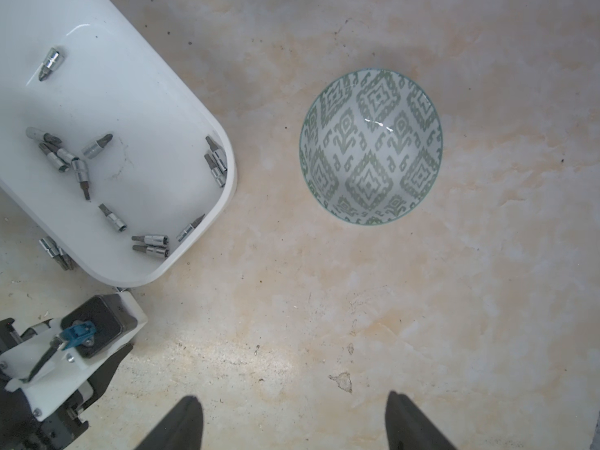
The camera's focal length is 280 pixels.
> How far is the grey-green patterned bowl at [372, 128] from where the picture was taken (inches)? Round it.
The depth is 11 in.
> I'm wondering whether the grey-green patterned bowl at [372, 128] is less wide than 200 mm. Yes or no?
yes
